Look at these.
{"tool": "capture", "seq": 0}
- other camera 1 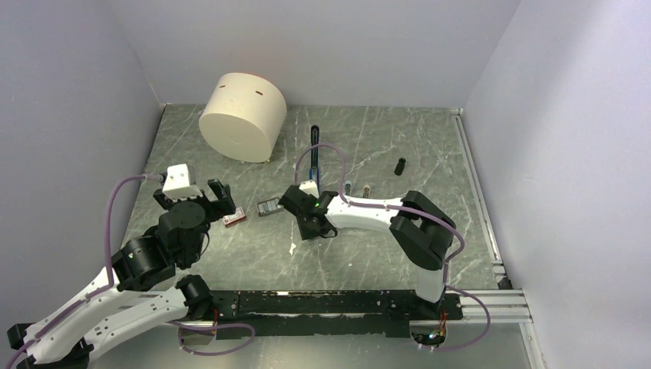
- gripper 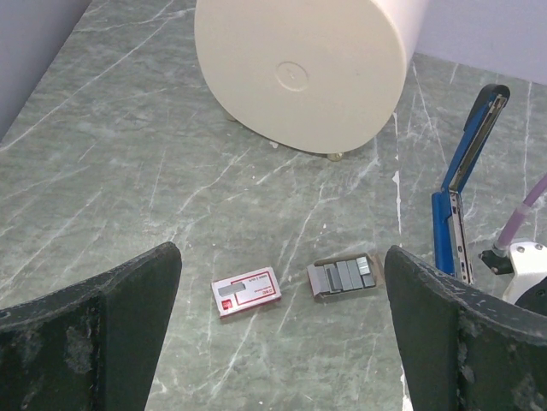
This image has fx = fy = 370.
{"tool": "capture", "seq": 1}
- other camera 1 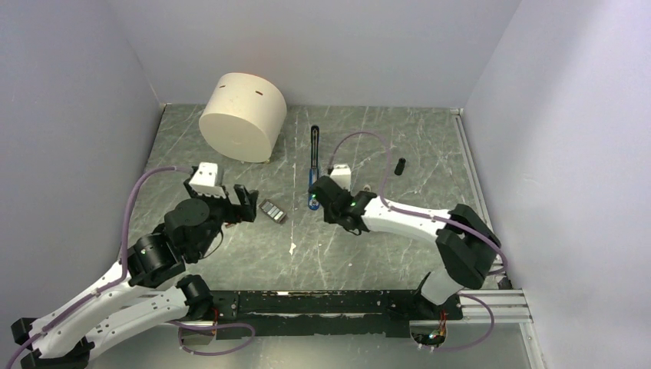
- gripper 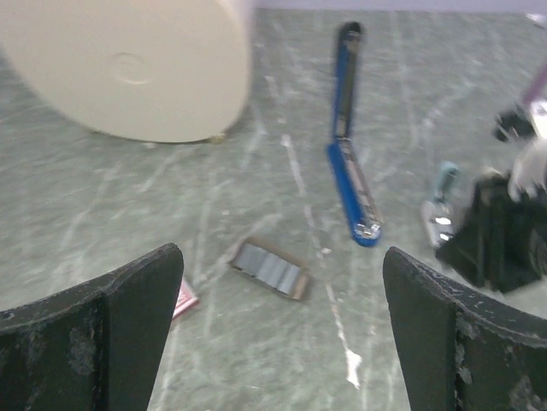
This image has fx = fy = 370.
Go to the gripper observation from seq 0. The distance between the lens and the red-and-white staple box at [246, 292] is 39.5 cm.
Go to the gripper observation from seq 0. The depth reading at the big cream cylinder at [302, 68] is 37.8 cm.
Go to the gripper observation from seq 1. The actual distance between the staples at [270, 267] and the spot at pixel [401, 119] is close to 31.9 cm.
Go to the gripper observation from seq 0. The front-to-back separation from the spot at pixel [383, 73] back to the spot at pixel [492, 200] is 17.4 cm.
